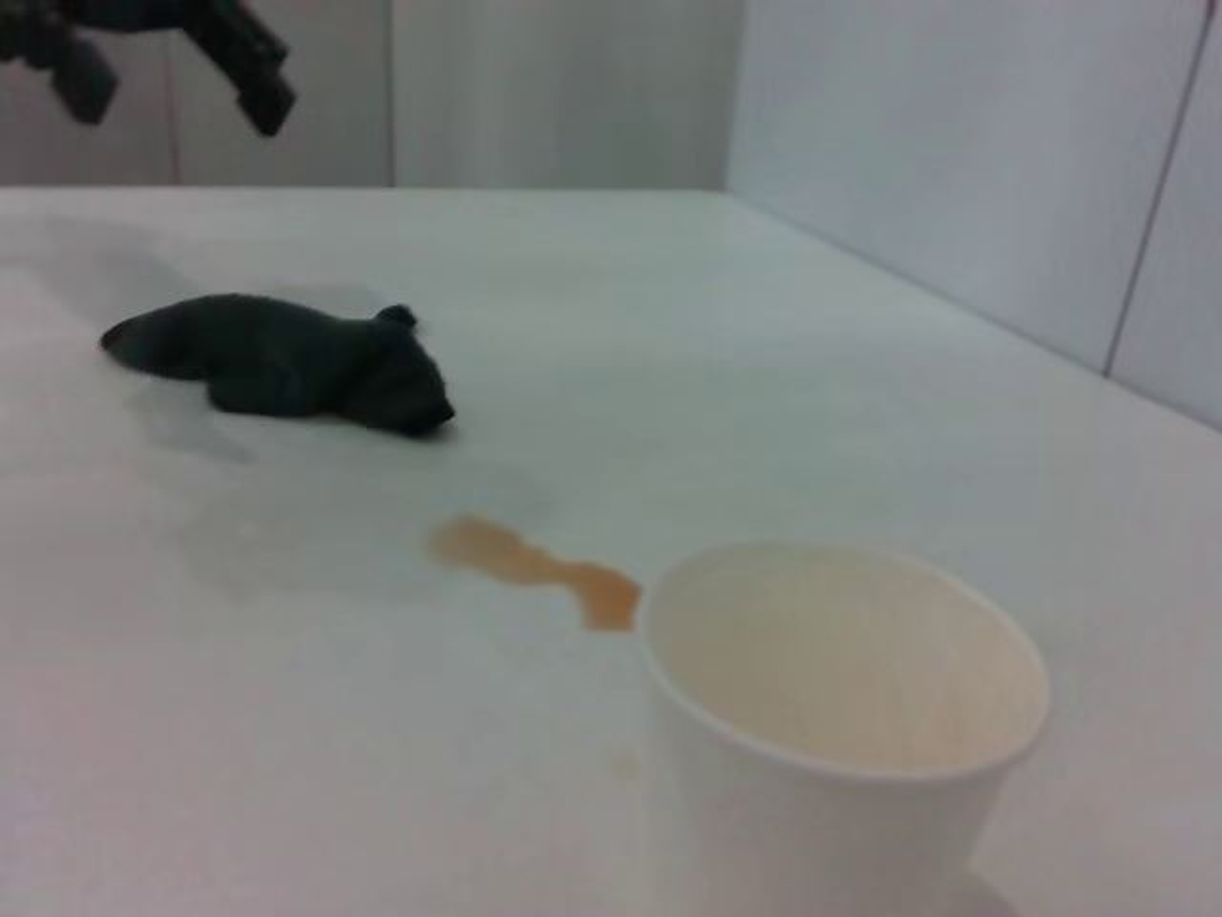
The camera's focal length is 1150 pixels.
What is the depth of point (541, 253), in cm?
69.5
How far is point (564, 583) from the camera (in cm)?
36.4
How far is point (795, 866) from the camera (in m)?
0.197
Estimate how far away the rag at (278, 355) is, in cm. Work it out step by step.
Physical span ≈ 4.6 cm
Endpoints: (271, 416), (286, 301)
Span in pixels = sqrt((286 - 271)^2 + (416 - 301)^2) = 116 px
Distance from the camera = focal length * physical span / span in pixels = 1150 * 4.6 / 116 = 45.6 cm
